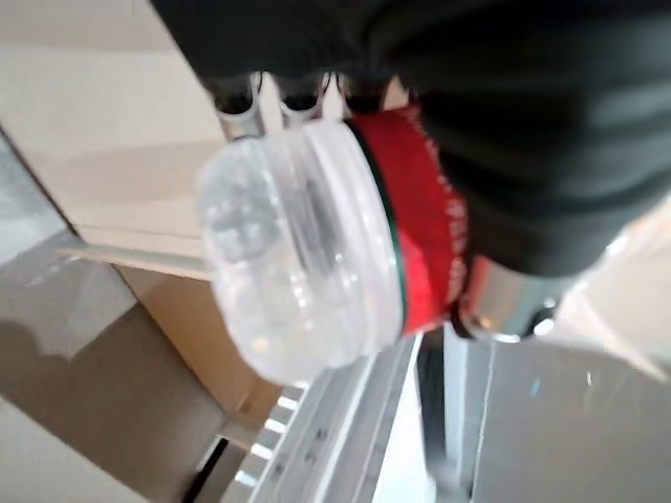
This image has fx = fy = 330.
Q: Which is more close to camera, point [244, 132] or point [365, 323]?
A: Should be point [365, 323].
Q: Which is more close to camera, point [16, 165] or point [355, 68]?
A: Should be point [355, 68].
Q: Which is more close to camera, point [420, 111] or point [408, 311]?
A: Should be point [420, 111].
Q: I need the actual distance from point [365, 323] to point [408, 311], not the on-screen one. Roughly is fine.
A: Roughly 12 mm.
Q: Has point [276, 62] got more than 35 mm of space between it and the camera? (Y/N)
A: Y
Q: need distance point [244, 132] to point [276, 62]
Roughly is fine.
A: Around 63 mm, point to point.
Q: dist point [355, 68] to point [16, 165]? Roughly is fine.
A: Approximately 1027 mm.
